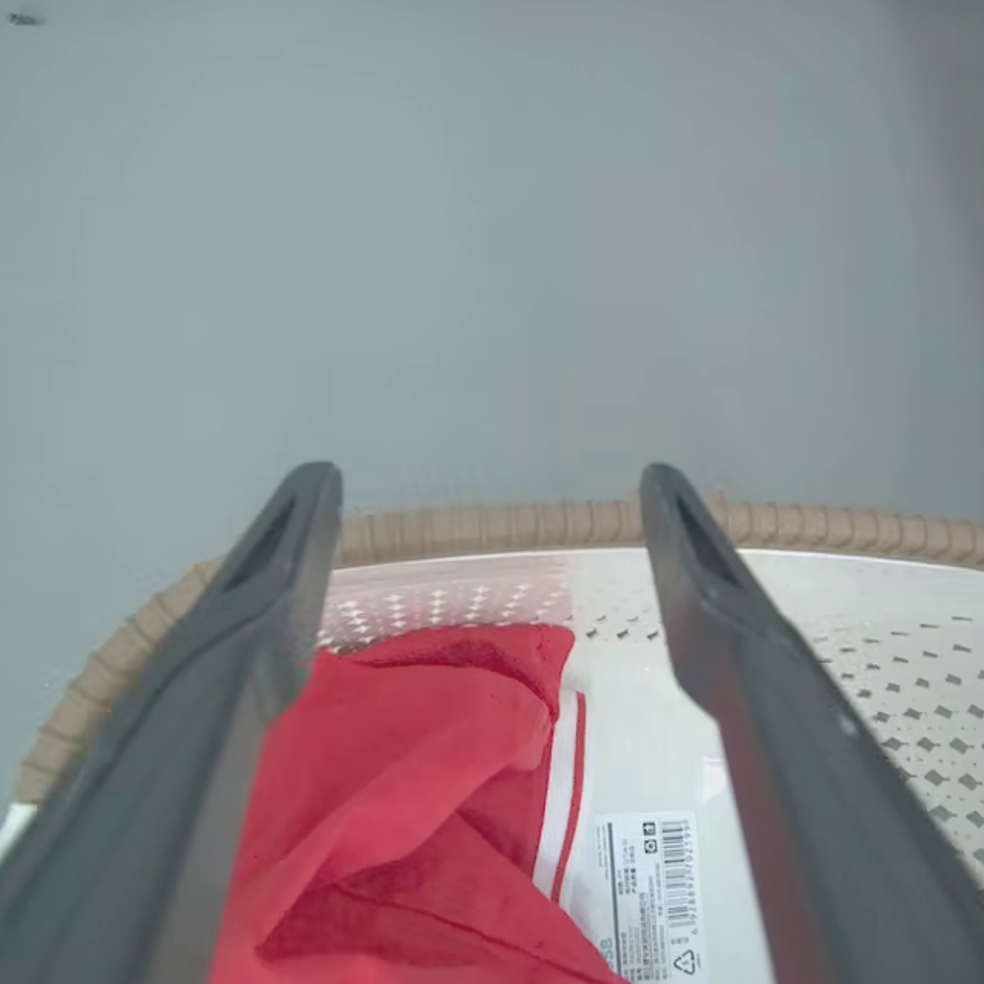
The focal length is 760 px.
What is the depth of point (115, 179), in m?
0.356
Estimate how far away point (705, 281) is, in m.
0.379
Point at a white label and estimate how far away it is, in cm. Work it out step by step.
Position in the image: (643, 912)
Endpoints: (587, 905), (698, 895)
Apparent size = sqrt((698 - 587)^2 + (905 - 895)^2) = 111 px
Real size: about 4.4 cm
Distance from the camera = focal length * real size / apparent size = 760 * 4.4 / 111 = 30.1 cm
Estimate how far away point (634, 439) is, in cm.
35.0
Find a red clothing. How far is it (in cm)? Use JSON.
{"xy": [382, 893], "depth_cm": 21.4}
